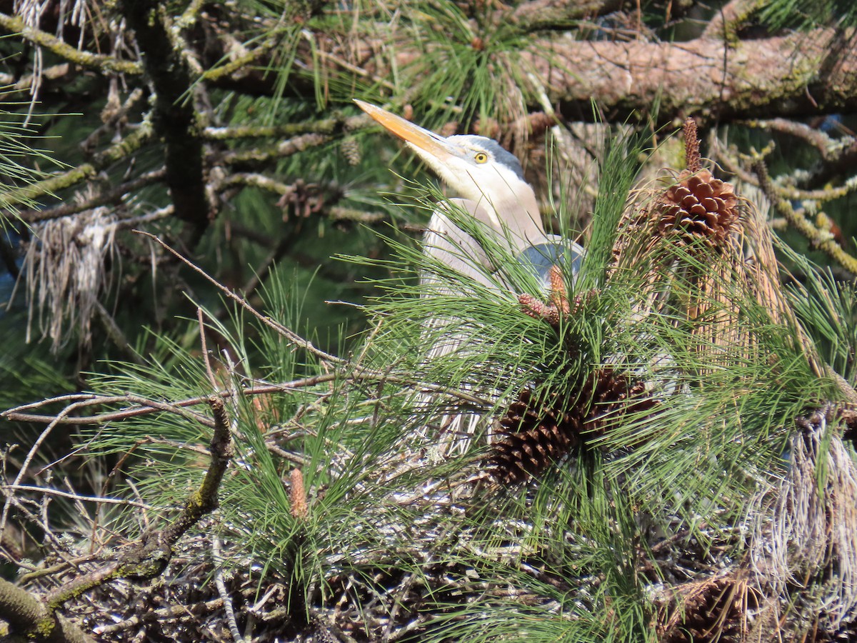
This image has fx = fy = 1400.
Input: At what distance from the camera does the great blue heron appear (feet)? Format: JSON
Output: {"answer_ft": 5.2}
